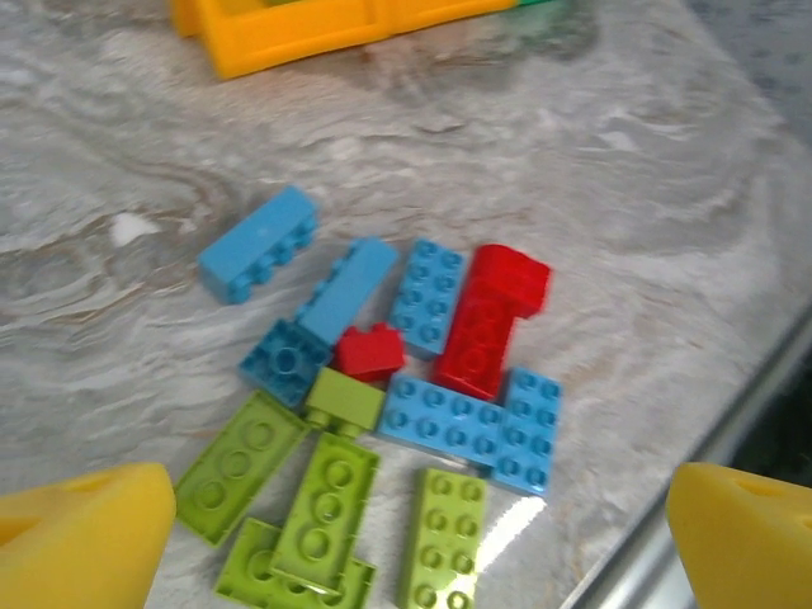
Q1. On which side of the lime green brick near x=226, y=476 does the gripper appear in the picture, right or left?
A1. Right

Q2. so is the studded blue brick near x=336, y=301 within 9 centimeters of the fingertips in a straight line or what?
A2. No

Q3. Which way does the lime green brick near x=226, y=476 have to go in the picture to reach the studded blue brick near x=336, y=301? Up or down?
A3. Up

